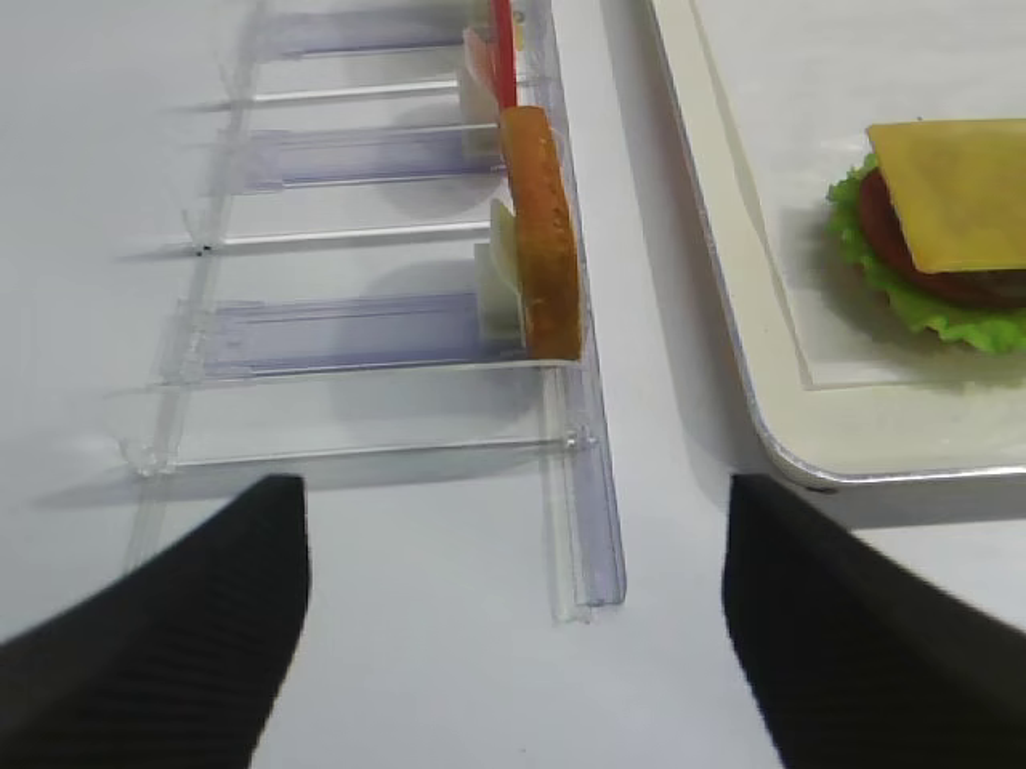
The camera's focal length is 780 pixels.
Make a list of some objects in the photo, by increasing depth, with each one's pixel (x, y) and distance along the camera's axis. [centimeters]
brown bread slice: [545, 239]; 25.8 cm
green lettuce leaf: [993, 332]; 30.3 cm
white tray: [823, 438]; 30.4 cm
yellow cheese slice: [957, 189]; 31.3 cm
brown meat patty: [879, 223]; 32.6 cm
red tomato slice: [504, 52]; 36.5 cm

